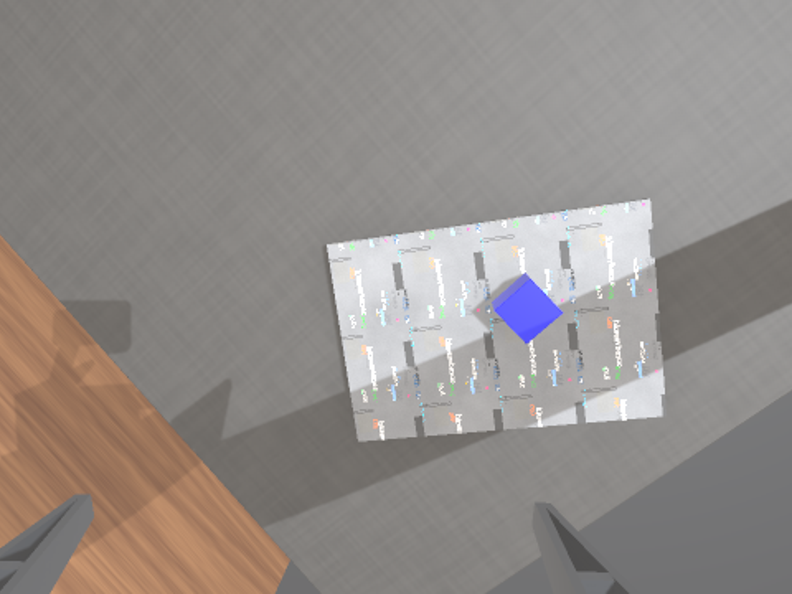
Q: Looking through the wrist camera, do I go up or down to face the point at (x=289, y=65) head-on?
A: up
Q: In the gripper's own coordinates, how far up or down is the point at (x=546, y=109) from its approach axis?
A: 6.0 centimetres up
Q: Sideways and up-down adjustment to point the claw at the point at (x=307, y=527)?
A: 4.1 centimetres to the left, 25.4 centimetres down
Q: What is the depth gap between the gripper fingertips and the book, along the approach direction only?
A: roughly 28.8 centimetres
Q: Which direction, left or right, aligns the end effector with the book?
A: right
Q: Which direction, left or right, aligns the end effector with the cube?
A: right
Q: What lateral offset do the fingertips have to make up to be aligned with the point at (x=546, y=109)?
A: 12.5 centimetres to the right
